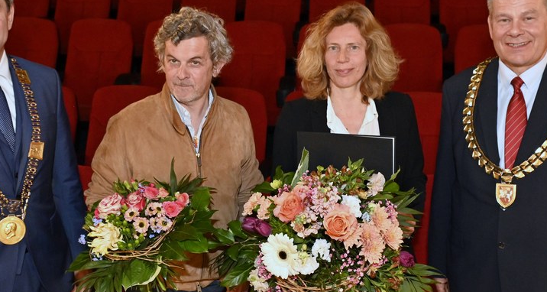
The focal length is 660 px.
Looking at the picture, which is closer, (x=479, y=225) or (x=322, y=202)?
(x=322, y=202)

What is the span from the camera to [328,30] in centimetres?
205

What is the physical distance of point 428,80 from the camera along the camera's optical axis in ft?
13.6

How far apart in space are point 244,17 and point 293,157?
3.27 m

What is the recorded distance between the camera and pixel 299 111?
2.03 m

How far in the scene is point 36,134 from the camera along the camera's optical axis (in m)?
1.77

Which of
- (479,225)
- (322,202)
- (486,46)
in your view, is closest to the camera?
(322,202)

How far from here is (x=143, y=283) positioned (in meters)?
1.63

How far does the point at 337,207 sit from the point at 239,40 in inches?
109

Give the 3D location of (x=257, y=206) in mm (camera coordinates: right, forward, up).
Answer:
(-40, 1673, -155)

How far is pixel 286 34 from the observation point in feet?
15.8

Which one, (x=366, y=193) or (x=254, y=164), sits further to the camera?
(x=254, y=164)

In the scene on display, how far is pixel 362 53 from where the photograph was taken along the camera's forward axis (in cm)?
201

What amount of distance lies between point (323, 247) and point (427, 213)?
3.63ft

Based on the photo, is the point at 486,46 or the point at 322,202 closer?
the point at 322,202

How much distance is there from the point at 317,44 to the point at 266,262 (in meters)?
0.78

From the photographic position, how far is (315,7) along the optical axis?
4.94m

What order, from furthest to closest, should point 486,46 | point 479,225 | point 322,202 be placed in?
point 486,46
point 479,225
point 322,202

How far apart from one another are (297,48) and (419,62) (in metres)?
0.82

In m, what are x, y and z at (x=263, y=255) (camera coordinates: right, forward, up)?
(-0.03, 1.62, -0.27)

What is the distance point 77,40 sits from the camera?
430 cm

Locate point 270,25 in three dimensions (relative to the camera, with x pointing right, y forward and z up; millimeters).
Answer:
(-24, 4250, 768)

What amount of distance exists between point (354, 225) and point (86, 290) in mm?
783
